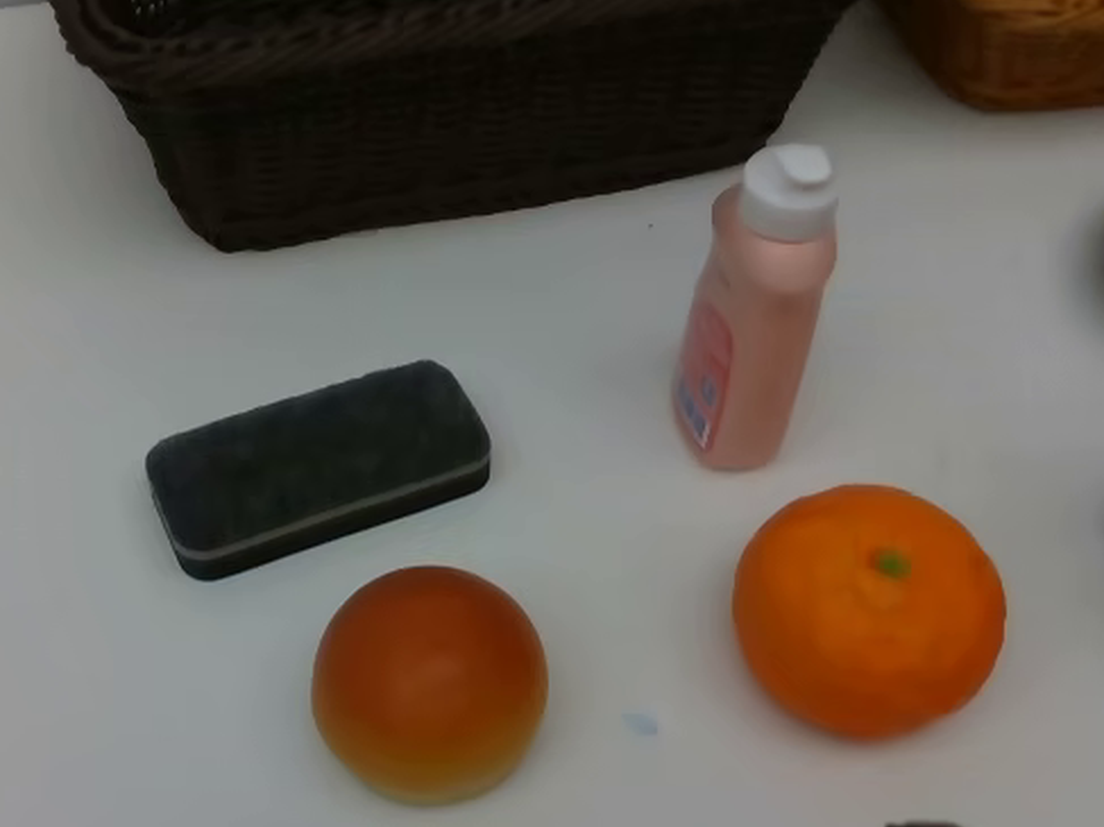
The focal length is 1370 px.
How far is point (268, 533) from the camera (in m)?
0.405
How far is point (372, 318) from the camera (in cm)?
48.8
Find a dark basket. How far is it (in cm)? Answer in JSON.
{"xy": [300, 114], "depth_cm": 44.8}
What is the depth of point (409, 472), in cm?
41.8
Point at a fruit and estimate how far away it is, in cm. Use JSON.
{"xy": [869, 610], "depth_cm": 35.0}
